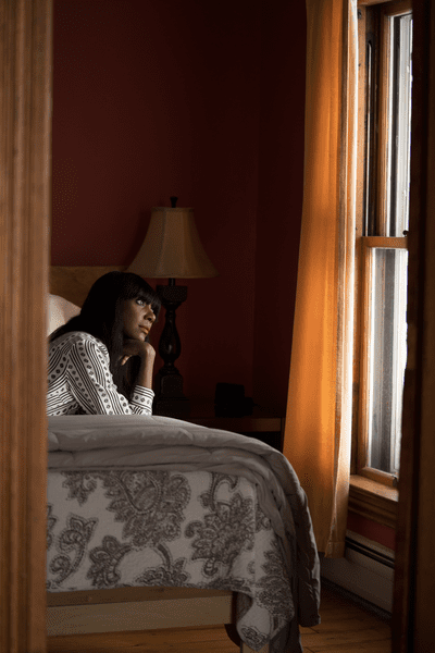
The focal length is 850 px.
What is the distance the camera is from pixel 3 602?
132cm

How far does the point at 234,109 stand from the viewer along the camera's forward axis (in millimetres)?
4578

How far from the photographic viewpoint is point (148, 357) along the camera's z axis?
3.40 m

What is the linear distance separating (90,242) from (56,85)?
0.79 metres

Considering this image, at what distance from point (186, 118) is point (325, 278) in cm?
146

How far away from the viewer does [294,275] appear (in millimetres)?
4207

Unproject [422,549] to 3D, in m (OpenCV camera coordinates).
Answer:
(0.40, 0.43, 1.66)

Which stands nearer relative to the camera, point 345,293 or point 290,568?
point 290,568

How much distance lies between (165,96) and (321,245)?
1436mm

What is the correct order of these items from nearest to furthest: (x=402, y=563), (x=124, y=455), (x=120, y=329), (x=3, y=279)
(x=3, y=279) < (x=402, y=563) < (x=124, y=455) < (x=120, y=329)

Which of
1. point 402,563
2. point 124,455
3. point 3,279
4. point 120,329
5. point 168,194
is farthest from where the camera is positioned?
point 168,194

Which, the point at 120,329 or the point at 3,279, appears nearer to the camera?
the point at 3,279

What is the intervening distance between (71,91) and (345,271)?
1.79 metres

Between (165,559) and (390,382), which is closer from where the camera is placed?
(165,559)

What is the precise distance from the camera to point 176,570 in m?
2.37

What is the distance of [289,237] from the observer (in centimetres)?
427

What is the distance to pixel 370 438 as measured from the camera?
3.63m

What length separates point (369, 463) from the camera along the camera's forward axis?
363 cm

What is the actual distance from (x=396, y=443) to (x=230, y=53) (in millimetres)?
2308

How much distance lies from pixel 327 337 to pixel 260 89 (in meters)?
1.74

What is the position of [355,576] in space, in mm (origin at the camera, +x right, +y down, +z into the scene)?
(562, 1019, 3490)

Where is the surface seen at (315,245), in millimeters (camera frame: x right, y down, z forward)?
(412, -339, 3576)

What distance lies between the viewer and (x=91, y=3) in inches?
169
